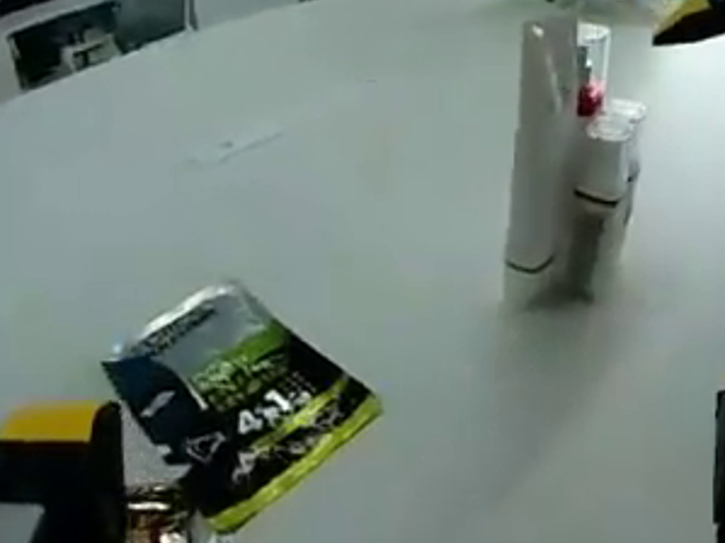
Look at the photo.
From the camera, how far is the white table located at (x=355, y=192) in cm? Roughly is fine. Roughly 45 centimetres
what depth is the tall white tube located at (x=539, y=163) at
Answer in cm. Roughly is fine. Roughly 25 centimetres
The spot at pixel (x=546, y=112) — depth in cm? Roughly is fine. Roughly 23 centimetres
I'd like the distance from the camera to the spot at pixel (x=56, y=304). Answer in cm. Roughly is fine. Roughly 36 centimetres
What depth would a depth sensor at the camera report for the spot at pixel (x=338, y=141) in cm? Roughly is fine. Roughly 52 centimetres
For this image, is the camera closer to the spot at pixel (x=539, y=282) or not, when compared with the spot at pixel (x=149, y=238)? Yep
